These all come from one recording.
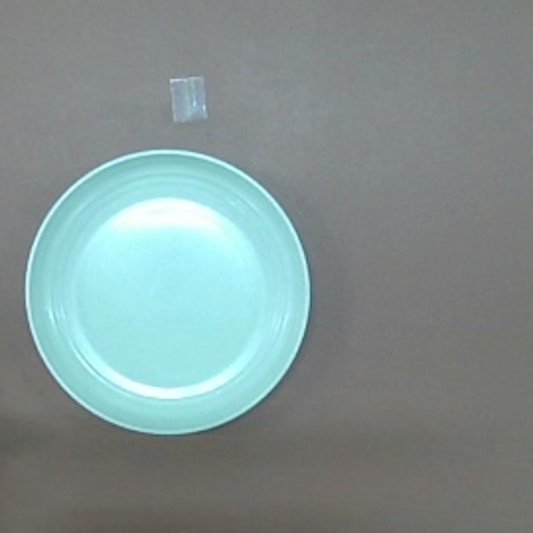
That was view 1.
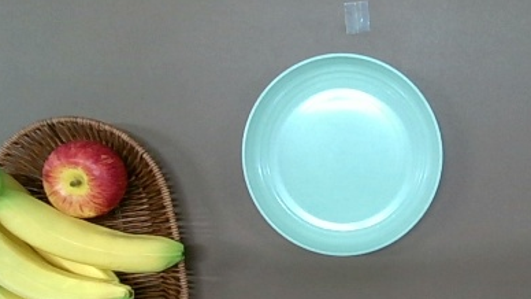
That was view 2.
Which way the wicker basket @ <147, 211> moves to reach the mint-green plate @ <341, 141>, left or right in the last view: right.
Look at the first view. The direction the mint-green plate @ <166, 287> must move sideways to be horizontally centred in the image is right.
